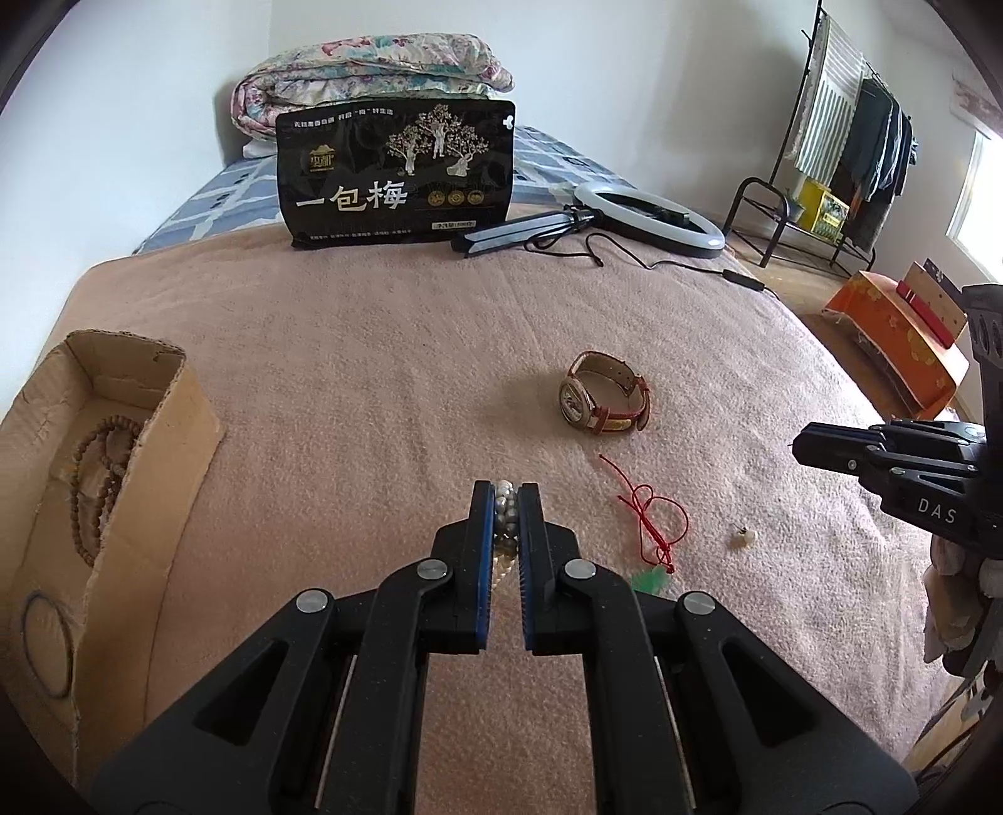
> Of the two objects the red-strap watch and the black snack bag seen at (392, 168), which is shorter lengthwise in real life?
red-strap watch
> For reaching the red-strap watch, does the black snack bag seen at (392, 168) go up or down in the picture?
down
> Which direction, right or left, would a robot push the black snack bag seen at (392, 168) to get it to the red-strap watch?
right
